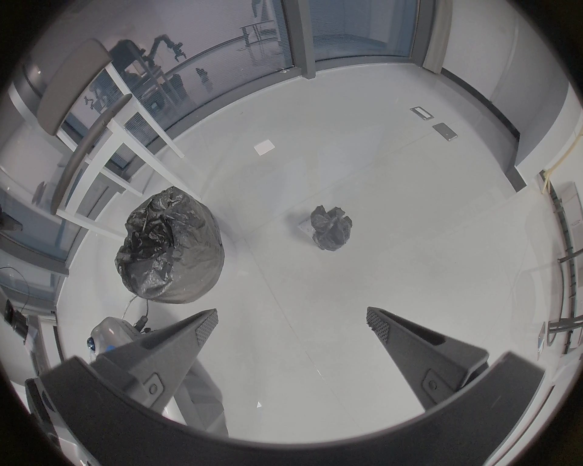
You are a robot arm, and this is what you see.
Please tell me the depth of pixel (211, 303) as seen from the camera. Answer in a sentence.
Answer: The depth is 43.1cm.
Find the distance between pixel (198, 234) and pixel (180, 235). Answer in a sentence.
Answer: They're about 3.4cm apart.
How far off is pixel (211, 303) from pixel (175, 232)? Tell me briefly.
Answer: Approximately 31.1cm.
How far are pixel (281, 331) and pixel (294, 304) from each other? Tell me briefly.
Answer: Around 8.2cm.
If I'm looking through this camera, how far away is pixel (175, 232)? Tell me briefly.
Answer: 21.7cm from the camera.
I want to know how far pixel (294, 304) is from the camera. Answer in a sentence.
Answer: It's 39.0cm away.
